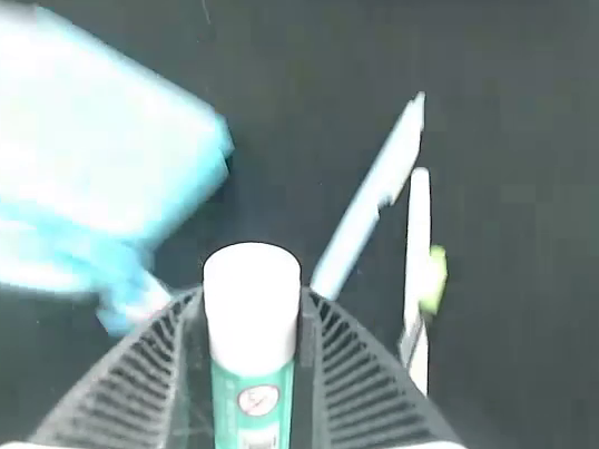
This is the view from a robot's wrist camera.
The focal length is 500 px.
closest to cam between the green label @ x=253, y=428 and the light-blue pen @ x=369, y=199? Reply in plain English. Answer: Of the green label @ x=253, y=428 and the light-blue pen @ x=369, y=199, nearest the camera position is the green label.
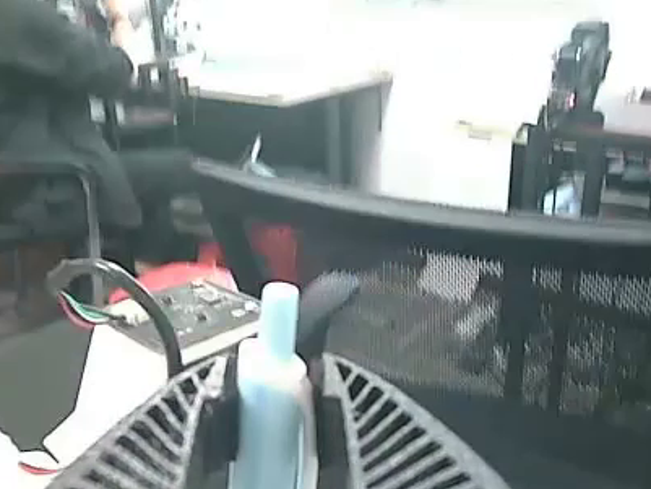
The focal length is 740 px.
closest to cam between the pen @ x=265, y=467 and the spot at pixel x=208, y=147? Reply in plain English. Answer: Of the pen @ x=265, y=467 and the spot at pixel x=208, y=147, nearest the camera position is the pen @ x=265, y=467.
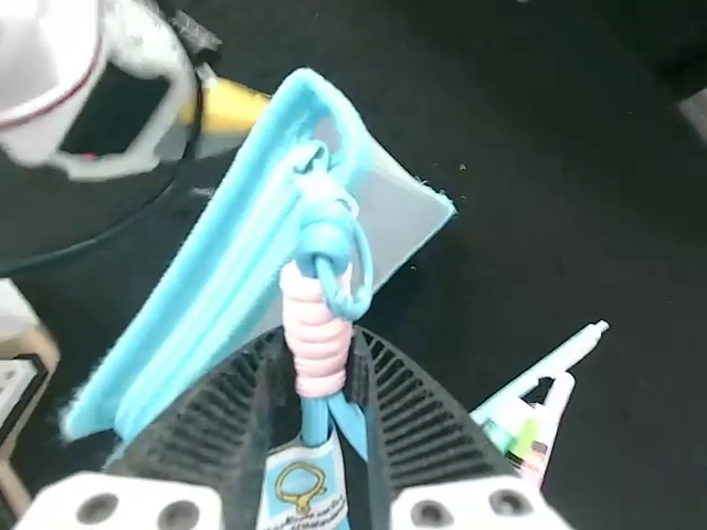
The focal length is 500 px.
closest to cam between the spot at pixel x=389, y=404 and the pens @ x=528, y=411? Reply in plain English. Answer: Of the spot at pixel x=389, y=404 and the pens @ x=528, y=411, nearest the camera position is the spot at pixel x=389, y=404.
